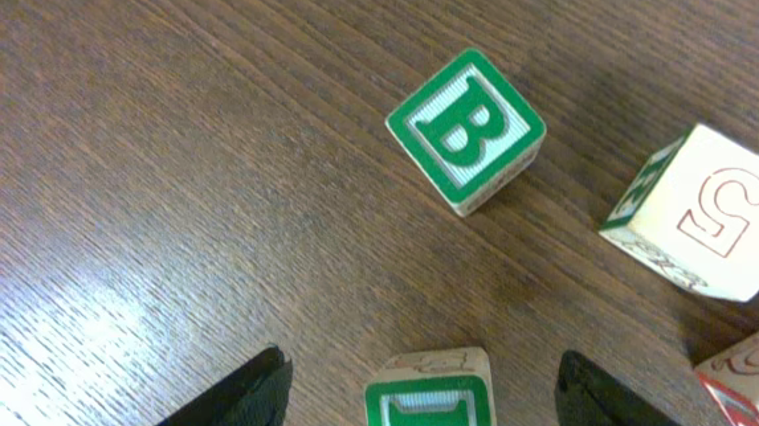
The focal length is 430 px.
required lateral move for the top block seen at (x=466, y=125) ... Right.
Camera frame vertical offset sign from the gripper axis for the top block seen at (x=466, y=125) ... Up.
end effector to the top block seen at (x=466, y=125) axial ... 3.6 cm.
